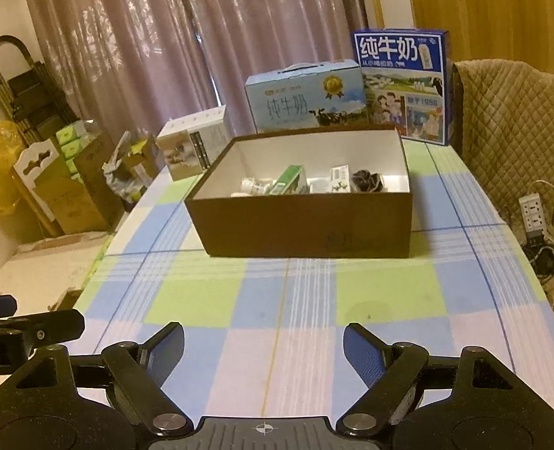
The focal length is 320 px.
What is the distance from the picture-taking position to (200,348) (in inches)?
16.07

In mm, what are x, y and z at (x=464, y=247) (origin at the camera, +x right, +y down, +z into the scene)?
(298, 30, 452)

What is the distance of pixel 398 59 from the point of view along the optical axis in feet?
2.134

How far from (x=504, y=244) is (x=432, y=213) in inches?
5.68

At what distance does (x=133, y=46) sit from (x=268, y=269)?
5.465ft

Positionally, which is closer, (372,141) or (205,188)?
(205,188)

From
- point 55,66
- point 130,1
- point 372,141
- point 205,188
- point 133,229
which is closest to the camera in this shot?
point 205,188

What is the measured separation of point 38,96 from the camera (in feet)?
5.002

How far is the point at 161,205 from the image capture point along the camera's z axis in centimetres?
76.0

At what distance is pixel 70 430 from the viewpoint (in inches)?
1.70

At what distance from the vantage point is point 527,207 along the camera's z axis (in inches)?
30.78

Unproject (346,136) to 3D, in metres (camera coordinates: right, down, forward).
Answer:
(0.138, -0.176, 0.620)

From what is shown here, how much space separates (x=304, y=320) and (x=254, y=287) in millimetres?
103

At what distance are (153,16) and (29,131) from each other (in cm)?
96.5

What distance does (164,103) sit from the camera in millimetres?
1720

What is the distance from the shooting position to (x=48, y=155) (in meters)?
1.412

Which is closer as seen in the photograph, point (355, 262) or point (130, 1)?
point (355, 262)

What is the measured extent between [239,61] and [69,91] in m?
1.172

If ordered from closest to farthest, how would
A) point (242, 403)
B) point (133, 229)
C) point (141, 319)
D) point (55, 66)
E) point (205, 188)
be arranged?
point (242, 403) < point (141, 319) < point (205, 188) < point (133, 229) < point (55, 66)

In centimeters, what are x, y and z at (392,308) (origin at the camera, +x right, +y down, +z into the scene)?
(15.2, 10.8, 39.8)

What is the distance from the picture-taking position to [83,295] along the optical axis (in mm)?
549

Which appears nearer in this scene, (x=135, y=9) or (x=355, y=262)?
(x=355, y=262)

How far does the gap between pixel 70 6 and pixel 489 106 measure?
212.6 centimetres
